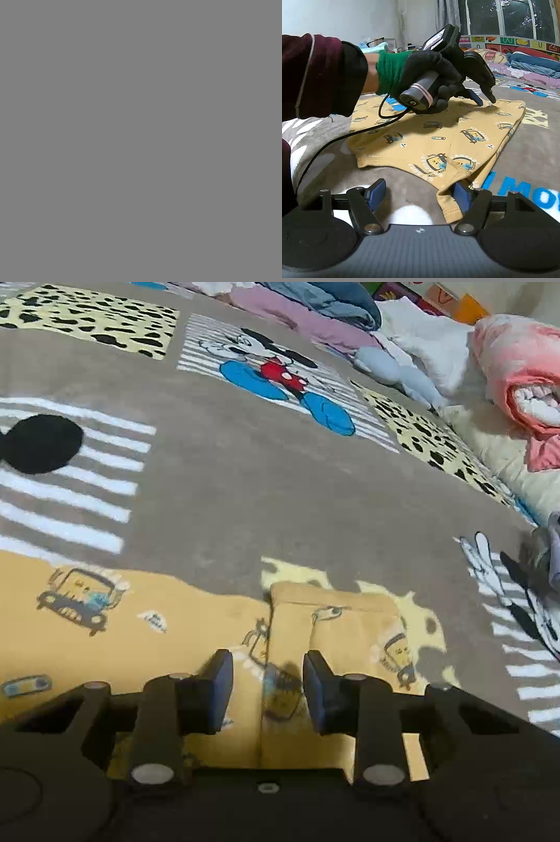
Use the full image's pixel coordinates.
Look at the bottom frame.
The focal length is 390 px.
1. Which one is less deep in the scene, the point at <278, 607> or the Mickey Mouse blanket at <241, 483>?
point at <278, 607>
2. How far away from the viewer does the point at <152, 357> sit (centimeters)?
36.6
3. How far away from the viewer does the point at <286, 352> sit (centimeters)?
62.9
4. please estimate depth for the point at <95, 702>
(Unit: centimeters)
8.1
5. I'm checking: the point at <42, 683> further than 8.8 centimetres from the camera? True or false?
true
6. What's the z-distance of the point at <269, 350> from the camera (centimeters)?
59.4
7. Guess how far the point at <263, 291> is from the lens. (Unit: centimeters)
81.2
